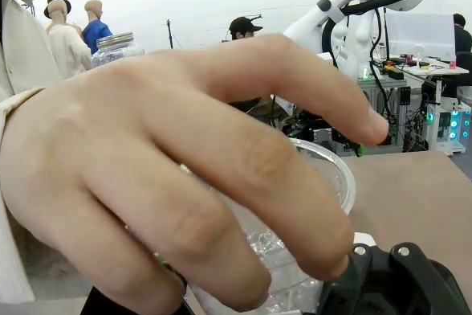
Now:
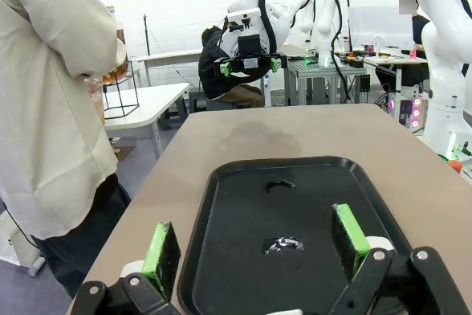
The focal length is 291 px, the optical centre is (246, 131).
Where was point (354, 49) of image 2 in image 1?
[391, 56]
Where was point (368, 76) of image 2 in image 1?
[408, 89]
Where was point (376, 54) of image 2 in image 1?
[415, 64]
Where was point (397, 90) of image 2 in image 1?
[437, 102]
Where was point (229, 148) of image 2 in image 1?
hidden
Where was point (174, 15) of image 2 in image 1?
[199, 19]
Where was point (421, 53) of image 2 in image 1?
[461, 62]
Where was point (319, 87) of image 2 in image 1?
hidden
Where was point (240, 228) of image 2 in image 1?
out of view
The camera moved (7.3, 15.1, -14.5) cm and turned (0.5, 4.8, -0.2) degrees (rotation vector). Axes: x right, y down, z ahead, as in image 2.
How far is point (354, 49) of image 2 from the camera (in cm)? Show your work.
In image 1: (391, 56)
Lens distortion: too large to triangulate
Estimated depth ≈ 257.6 cm
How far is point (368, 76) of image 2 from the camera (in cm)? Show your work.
In image 1: (408, 89)
Lens distortion: too large to triangulate
Estimated depth ≈ 227.6 cm
